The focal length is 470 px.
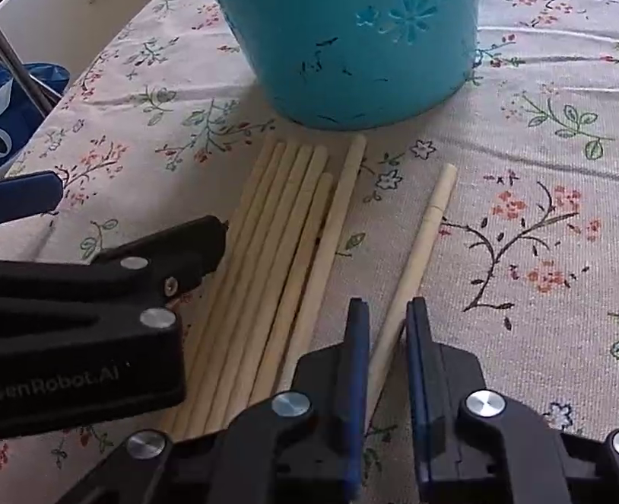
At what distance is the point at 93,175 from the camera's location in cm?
21.5

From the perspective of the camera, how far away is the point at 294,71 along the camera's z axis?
0.526 feet

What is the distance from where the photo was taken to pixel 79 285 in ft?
0.311

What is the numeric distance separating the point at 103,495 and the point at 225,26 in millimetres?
265

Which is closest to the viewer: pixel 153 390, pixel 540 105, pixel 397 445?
pixel 153 390

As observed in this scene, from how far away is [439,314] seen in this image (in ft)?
0.423

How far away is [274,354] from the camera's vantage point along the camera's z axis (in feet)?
0.445

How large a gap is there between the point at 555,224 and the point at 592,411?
60 millimetres

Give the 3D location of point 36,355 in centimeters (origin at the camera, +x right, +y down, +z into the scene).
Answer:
(-5.0, 1.9, 7.3)

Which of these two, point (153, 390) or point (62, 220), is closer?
point (153, 390)

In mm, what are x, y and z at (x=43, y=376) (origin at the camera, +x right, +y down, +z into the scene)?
(-50, 24, 75)

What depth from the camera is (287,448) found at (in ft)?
0.250

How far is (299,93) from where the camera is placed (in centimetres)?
17.0

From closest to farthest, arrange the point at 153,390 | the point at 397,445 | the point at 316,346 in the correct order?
the point at 153,390
the point at 397,445
the point at 316,346

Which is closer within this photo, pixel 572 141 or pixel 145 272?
pixel 145 272

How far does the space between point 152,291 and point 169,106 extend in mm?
150

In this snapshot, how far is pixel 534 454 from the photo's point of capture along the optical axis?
0.063 metres

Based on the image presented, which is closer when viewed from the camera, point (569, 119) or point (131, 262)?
point (131, 262)

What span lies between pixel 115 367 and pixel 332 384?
4.3cm

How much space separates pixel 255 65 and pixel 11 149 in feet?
2.082

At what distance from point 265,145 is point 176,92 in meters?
0.080

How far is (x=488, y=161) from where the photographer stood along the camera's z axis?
15.2 cm

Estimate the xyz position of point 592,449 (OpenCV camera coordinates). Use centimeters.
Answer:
(4.8, 3.7, 6.6)
